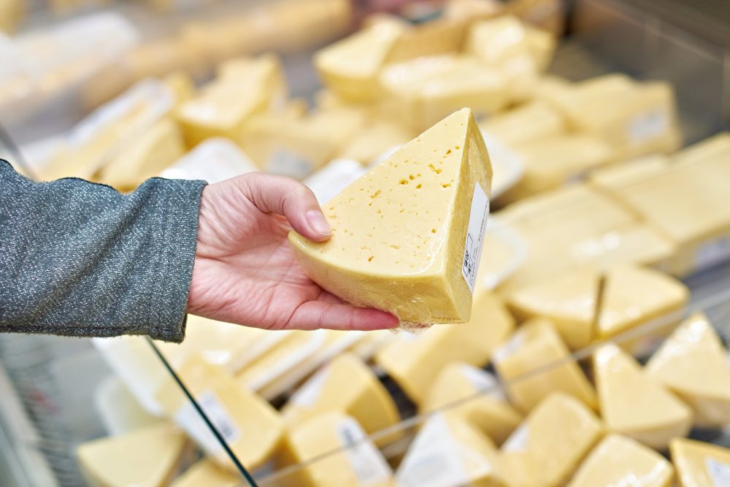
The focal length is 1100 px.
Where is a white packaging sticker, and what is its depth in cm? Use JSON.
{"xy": [474, 235], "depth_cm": 63.6}
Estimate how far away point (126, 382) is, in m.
0.843
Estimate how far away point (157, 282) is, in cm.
65.4
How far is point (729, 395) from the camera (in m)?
0.790
